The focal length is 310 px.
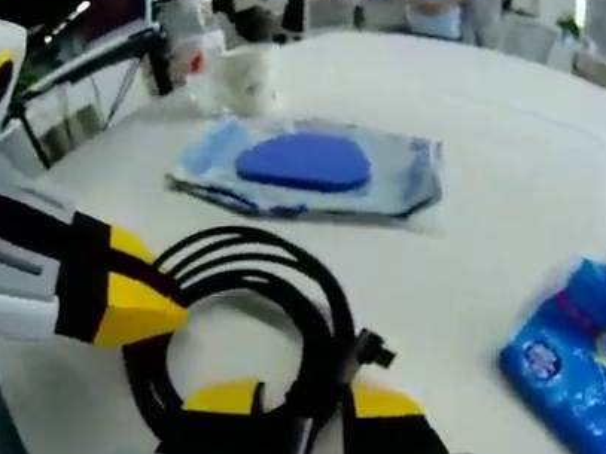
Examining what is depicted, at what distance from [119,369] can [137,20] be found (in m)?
0.60

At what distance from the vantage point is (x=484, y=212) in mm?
197

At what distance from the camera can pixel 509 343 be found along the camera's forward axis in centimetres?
11.2

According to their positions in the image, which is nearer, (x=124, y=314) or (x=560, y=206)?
(x=124, y=314)

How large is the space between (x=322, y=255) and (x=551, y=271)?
0.15m

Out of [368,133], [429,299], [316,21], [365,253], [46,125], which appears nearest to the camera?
[429,299]

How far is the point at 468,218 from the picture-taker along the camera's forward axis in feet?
0.64

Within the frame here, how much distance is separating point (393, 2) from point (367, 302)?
11.299ft

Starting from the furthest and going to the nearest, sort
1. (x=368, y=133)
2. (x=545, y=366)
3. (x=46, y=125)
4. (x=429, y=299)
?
(x=46, y=125) > (x=368, y=133) > (x=429, y=299) > (x=545, y=366)

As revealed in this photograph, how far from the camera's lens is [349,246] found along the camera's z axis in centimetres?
18.7

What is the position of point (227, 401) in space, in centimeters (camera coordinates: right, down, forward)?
(-2.3, 5.2, 8.1)

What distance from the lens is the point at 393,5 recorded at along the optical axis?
253.4 centimetres

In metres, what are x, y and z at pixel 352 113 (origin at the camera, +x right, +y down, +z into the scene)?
(0.056, -0.130, 0.342)

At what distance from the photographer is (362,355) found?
4.29 inches

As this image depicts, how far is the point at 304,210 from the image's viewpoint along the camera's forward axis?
0.677 ft

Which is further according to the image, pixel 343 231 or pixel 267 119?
pixel 267 119

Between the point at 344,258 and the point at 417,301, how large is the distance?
0.162 feet

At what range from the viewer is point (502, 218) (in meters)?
0.19

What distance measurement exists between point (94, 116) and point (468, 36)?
2.67 metres

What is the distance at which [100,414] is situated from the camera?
0.374 feet

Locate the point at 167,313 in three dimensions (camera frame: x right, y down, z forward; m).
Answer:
(-0.059, 0.037, 0.124)

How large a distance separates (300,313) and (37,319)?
0.11 metres

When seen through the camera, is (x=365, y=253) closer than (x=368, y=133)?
Yes
